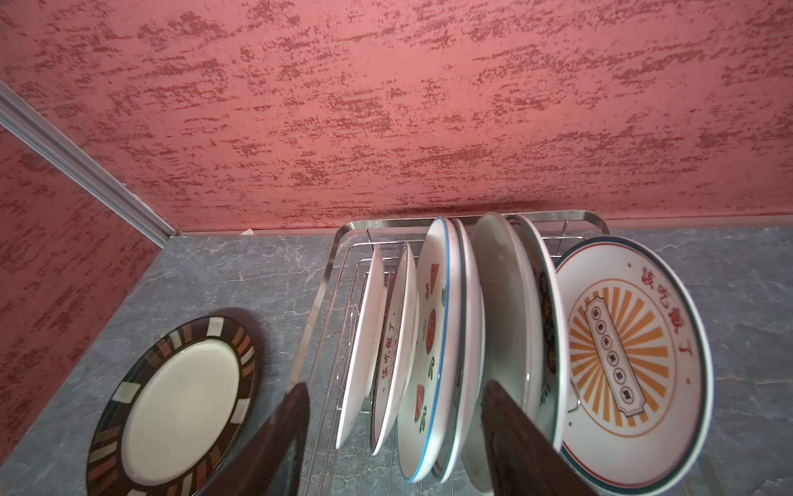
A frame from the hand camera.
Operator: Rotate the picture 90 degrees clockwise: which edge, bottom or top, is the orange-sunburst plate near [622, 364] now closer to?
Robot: Bottom.
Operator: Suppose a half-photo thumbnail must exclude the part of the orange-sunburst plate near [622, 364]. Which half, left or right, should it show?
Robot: Left.
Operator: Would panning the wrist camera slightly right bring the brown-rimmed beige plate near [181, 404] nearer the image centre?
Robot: No.
